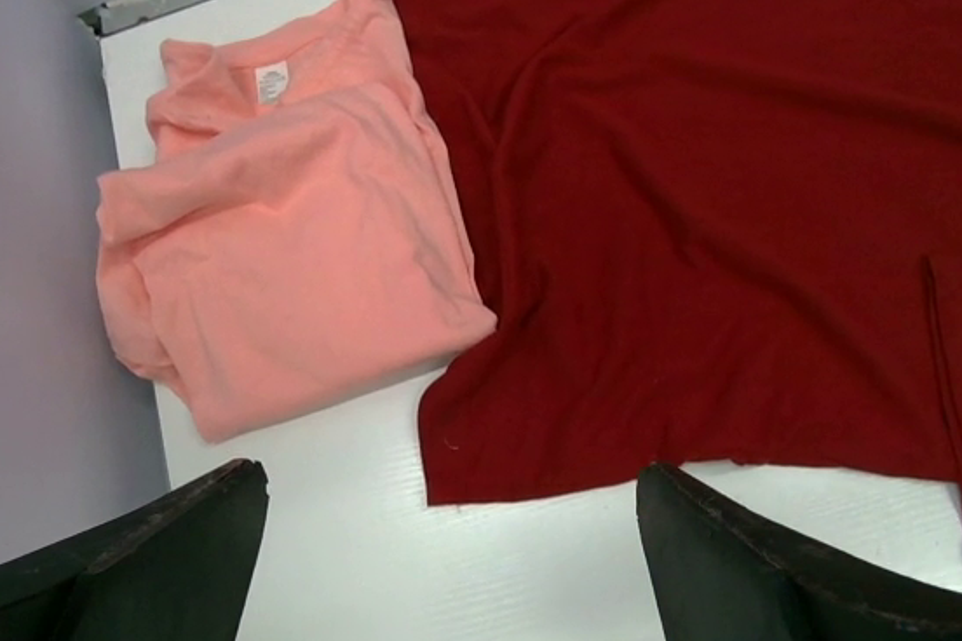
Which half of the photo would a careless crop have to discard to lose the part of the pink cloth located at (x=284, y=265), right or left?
left

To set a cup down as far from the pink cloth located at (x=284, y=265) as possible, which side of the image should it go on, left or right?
right

